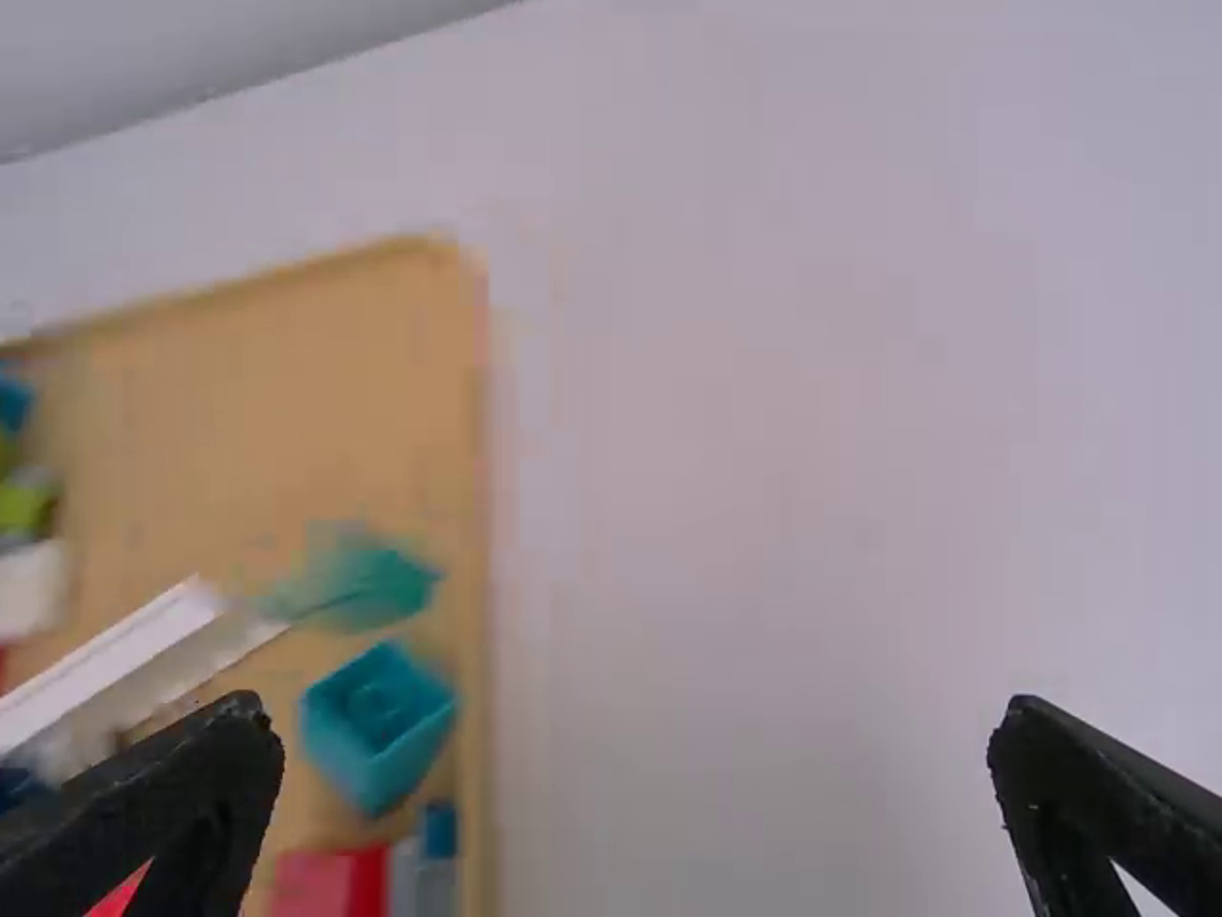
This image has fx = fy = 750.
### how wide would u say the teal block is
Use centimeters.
about 4.1 cm

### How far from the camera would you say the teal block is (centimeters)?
about 20.4 cm

